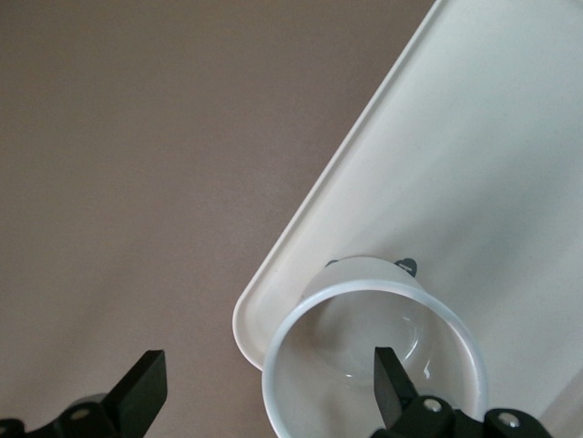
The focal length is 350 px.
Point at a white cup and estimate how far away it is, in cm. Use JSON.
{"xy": [365, 316], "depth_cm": 22.8}
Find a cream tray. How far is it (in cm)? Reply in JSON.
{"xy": [475, 165], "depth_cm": 21.7}
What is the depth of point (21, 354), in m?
0.275
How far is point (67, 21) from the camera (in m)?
0.249
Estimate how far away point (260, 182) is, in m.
0.238
